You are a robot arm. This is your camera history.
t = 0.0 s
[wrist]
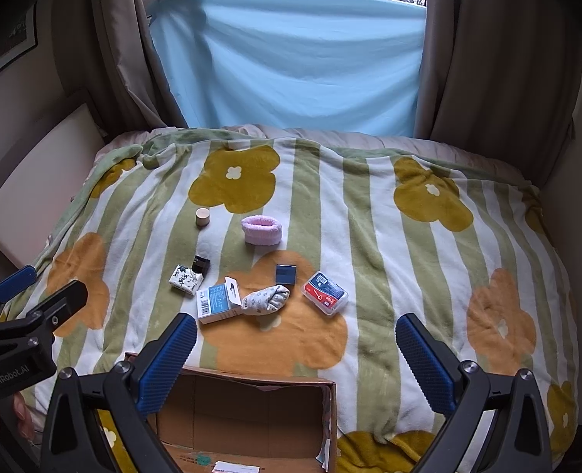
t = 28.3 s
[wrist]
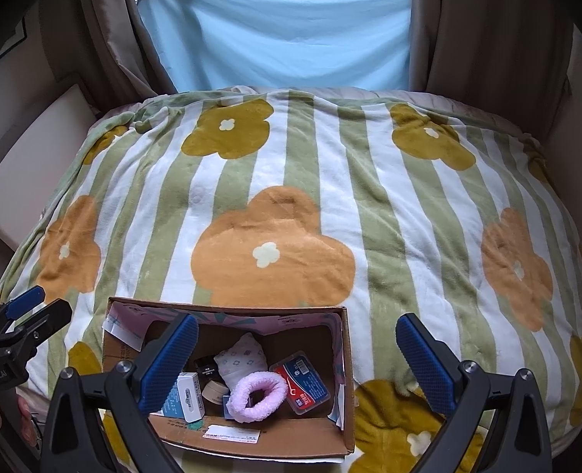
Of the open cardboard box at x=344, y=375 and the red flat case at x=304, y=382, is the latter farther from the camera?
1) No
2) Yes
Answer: 2) Yes
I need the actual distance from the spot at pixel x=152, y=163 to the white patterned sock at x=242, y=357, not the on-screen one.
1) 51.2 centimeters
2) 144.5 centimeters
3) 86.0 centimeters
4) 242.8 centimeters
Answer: 1) 51.2 centimeters
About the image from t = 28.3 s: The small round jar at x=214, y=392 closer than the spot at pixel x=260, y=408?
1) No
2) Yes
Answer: 1) No
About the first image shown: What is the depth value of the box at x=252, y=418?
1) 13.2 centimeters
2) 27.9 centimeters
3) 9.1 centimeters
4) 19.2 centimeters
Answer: 2) 27.9 centimeters
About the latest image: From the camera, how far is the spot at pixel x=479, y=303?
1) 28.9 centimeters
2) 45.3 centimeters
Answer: 1) 28.9 centimeters
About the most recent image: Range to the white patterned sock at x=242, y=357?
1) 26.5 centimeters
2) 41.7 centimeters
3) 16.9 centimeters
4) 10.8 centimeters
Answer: 1) 26.5 centimeters
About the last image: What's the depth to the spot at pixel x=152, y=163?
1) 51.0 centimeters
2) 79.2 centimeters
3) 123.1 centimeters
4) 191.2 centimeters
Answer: 1) 51.0 centimeters
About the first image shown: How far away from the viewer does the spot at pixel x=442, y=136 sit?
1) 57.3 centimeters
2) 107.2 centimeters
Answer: 1) 57.3 centimeters
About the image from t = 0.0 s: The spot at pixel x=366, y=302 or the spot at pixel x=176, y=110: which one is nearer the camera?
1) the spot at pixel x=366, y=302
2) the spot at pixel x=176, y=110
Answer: 1) the spot at pixel x=366, y=302
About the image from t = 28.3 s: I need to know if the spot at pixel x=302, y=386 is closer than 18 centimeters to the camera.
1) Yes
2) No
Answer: 2) No
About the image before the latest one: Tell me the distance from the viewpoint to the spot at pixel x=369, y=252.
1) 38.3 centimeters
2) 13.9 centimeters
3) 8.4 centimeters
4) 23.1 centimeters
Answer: 1) 38.3 centimeters
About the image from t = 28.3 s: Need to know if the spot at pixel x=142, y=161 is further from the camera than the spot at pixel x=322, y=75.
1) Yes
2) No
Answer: 2) No
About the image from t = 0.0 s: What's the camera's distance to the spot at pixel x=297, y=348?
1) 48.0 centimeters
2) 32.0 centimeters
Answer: 2) 32.0 centimeters
